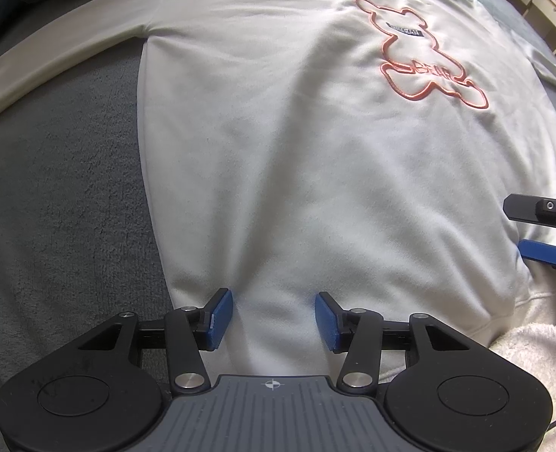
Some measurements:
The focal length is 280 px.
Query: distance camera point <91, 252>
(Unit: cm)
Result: ~15.2 cm
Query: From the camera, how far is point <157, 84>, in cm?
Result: ~17.9 cm
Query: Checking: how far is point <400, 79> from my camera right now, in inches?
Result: ~7.6 in
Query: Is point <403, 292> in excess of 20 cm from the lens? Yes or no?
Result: no
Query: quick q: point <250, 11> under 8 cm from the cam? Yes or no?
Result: no
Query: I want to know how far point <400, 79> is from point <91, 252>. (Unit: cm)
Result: ~26.1 cm
